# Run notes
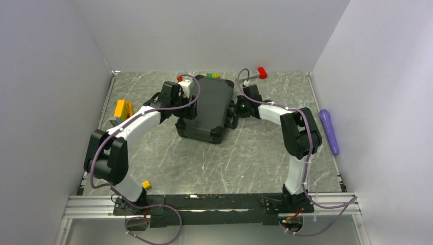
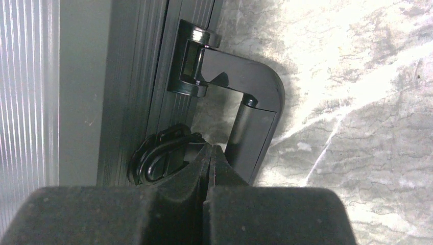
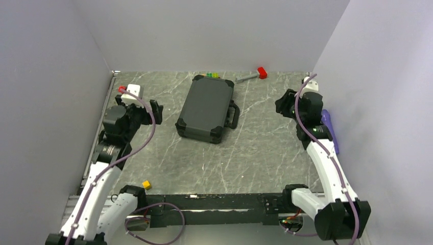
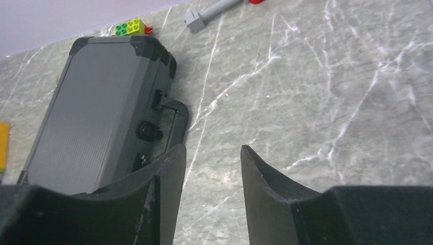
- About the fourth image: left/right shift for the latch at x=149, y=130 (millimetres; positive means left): 121
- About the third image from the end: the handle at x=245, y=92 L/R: right
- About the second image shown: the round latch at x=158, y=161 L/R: left
